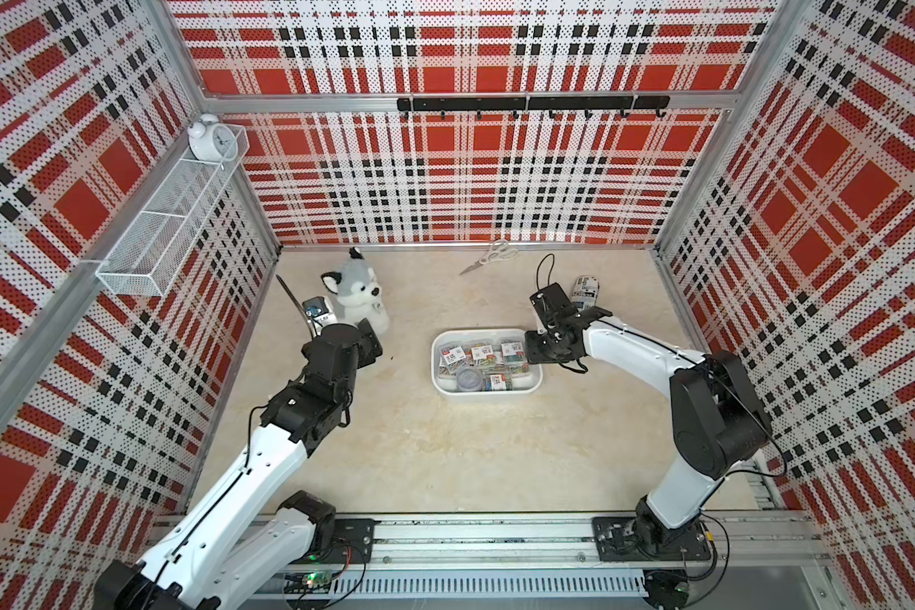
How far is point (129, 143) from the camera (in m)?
0.725
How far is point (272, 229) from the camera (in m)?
1.223
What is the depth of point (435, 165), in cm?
108.5
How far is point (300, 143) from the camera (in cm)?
101.4
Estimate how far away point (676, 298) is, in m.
1.144
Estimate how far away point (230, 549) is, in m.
0.450
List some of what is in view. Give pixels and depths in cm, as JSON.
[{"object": "black hook rail", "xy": [513, 104], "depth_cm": 90.4}, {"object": "white handled scissors", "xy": [499, 249], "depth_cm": 122.6}, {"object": "white wire mesh shelf", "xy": [148, 261], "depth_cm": 69.5}, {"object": "white alarm clock", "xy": [209, 140], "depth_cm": 81.1}, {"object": "aluminium base rail", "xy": [486, 559], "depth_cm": 74.1}]
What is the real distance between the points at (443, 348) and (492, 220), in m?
0.472
